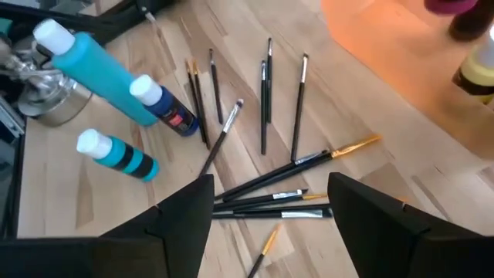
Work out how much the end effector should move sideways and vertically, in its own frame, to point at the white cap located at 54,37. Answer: left by 20.9 cm, then up by 6.4 cm
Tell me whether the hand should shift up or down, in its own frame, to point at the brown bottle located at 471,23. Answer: up
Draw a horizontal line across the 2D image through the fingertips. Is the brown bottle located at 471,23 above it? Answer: yes
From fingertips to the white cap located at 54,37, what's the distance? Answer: ~27.8 cm
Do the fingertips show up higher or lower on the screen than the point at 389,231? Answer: higher
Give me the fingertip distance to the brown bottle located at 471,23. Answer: ~29.8 cm
